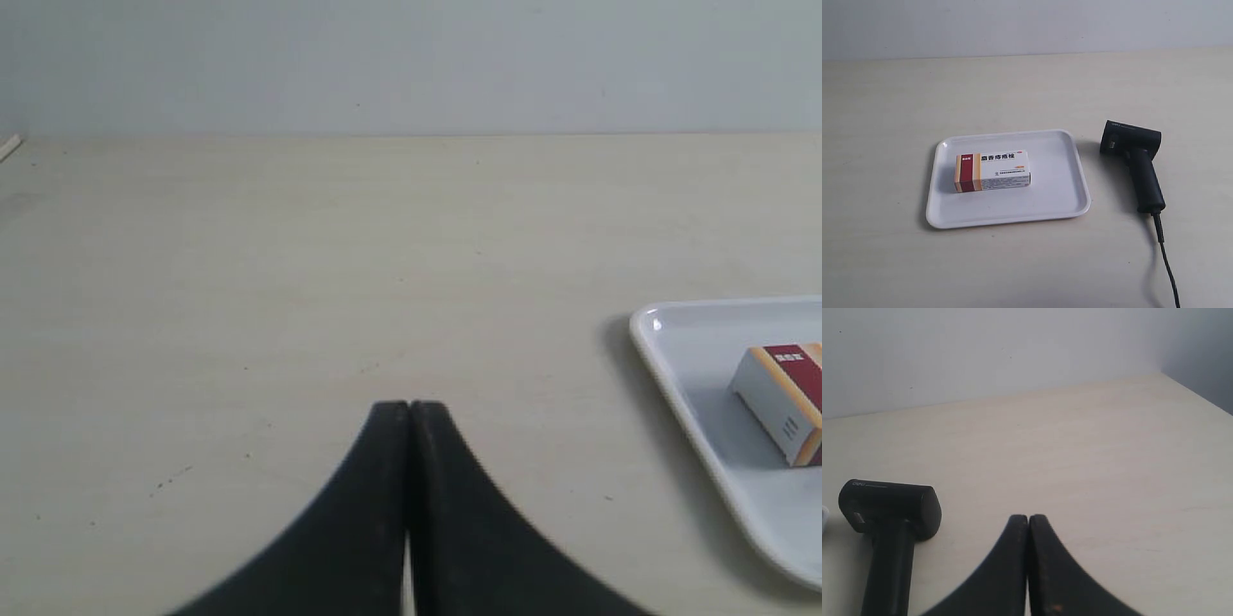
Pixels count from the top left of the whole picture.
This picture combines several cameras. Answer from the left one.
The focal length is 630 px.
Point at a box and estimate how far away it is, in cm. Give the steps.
Location: (786, 397)
Opposite edges: (776, 346), (776, 444)
Apparent size = 444 − 346 = 98 px
True size ≈ 5.2 cm
Distance from the camera = focal length × true size / apparent size = 630 × 5.2 / 98 = 33.4 cm
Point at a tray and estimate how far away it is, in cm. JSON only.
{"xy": [681, 387], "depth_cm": 36.8}
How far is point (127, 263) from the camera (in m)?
0.468
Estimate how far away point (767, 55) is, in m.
0.642
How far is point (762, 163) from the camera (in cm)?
62.1
